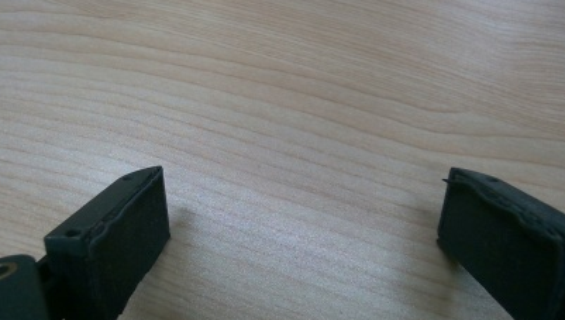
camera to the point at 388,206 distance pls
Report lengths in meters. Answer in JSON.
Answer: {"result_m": 0.10}
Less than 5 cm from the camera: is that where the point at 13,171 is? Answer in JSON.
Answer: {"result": false}
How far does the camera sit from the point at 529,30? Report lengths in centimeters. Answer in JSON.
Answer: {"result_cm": 14}
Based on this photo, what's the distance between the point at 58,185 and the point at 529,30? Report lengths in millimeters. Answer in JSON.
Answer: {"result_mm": 209}
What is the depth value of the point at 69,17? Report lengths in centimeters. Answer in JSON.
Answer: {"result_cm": 14}
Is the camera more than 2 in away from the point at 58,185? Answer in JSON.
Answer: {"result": true}
